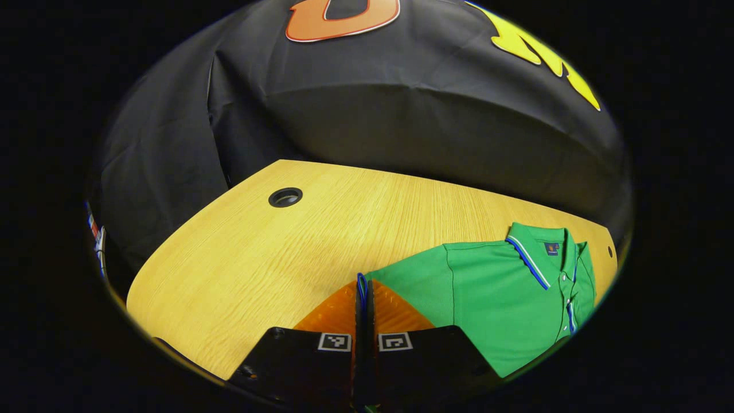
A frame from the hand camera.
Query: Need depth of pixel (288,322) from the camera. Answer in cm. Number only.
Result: 10.2
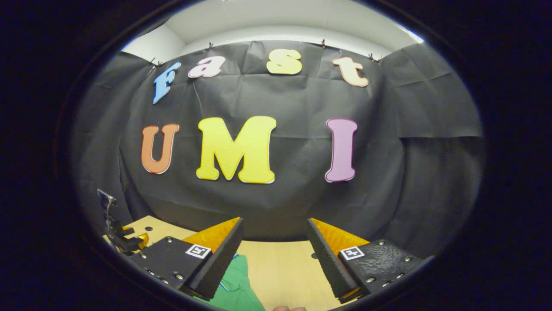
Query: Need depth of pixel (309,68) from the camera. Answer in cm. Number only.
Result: 59.8
